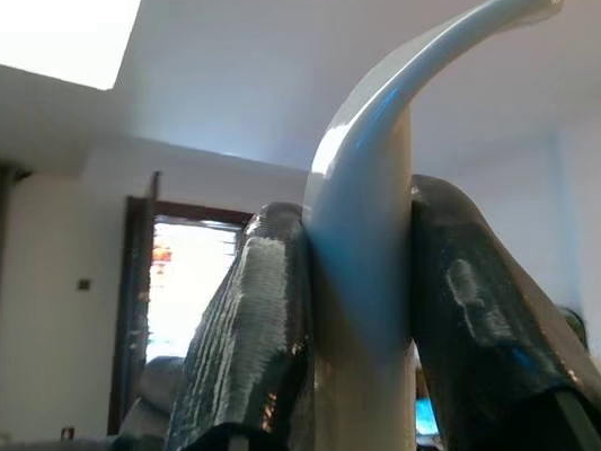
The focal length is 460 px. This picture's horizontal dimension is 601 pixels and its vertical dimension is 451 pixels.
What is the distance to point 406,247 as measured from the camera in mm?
78

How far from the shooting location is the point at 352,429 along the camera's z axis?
0.09 meters

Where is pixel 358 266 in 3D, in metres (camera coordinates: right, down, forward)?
(0.010, 0.007, 0.077)

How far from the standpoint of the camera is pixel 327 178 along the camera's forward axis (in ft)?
0.25

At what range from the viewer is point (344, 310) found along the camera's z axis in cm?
8.0

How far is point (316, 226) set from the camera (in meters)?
0.08

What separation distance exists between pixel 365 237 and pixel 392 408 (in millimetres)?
35

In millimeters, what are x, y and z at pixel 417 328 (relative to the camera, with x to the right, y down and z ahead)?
(19, 17, 74)

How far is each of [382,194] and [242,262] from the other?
0.083 ft

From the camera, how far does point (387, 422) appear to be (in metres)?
0.09

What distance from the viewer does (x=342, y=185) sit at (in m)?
0.07

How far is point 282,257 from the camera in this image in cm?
6.8

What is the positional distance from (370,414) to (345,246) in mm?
34

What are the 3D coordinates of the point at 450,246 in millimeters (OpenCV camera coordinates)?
(23, 3, 69)

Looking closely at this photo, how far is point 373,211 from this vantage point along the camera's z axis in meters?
0.07

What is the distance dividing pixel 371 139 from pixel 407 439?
6.0 cm
